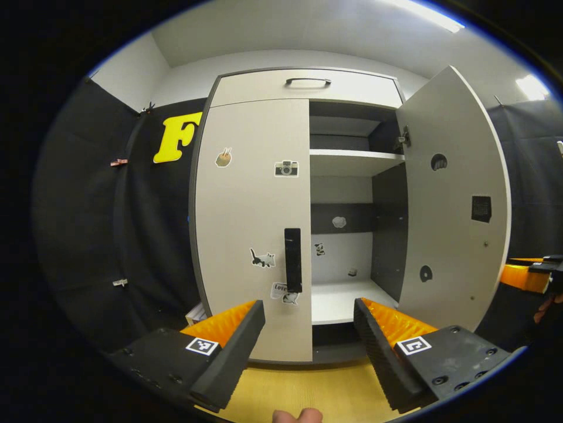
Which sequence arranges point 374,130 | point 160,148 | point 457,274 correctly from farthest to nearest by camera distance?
point 160,148
point 374,130
point 457,274

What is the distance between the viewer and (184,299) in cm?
81.3

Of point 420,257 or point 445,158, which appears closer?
point 445,158

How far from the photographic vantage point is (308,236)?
374 mm

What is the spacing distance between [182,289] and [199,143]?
0.827 m

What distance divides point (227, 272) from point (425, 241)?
0.435 meters

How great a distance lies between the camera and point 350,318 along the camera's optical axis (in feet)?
1.308

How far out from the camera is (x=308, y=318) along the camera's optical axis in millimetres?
379

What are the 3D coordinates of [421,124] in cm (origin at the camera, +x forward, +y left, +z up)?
(26.4, -27.5, 20.6)

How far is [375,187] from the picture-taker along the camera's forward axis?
24.20 inches

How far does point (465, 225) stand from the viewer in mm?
176

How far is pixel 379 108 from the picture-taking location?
1.238 feet

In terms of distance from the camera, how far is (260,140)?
38.4 centimetres

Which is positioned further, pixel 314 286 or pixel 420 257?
pixel 314 286

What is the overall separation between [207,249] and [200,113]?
33.35 inches

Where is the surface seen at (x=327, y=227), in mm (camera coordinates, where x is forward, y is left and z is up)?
(673, -169, -68)

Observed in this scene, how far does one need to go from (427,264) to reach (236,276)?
1.350 feet

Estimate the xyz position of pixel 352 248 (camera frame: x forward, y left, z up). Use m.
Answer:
(0.666, -0.267, -0.160)

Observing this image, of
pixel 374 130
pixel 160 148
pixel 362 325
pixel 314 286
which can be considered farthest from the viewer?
pixel 160 148

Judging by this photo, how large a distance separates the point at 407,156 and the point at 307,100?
285mm

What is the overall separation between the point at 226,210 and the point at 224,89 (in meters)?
0.382

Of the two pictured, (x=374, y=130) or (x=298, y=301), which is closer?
(x=298, y=301)

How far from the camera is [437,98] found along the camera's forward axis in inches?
7.27
